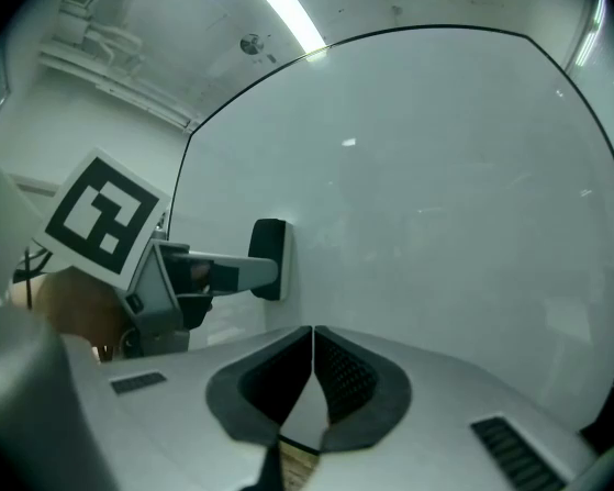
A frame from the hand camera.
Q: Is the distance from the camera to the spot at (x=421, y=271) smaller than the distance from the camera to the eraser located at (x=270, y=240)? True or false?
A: true
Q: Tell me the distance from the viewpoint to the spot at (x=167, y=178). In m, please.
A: 1.588
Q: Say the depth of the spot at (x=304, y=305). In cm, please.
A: 21.7
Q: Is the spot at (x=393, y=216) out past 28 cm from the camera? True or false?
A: false
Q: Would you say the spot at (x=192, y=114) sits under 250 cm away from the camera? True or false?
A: true
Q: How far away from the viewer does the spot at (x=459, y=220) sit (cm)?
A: 14.1
